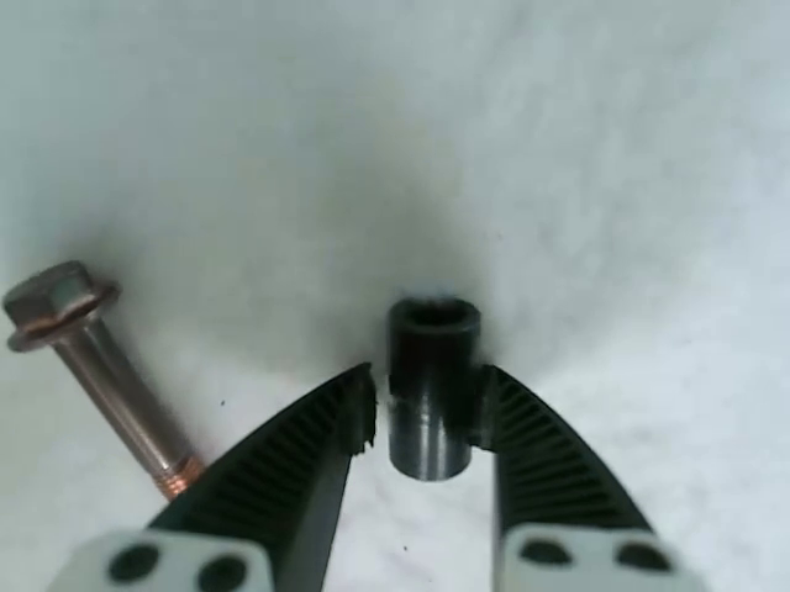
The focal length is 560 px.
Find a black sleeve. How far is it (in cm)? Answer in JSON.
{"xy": [435, 413], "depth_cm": 10.9}
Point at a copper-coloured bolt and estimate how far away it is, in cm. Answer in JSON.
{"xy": [109, 371], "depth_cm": 10.8}
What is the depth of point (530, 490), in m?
0.09
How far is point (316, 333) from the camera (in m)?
0.12
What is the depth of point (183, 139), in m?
0.10
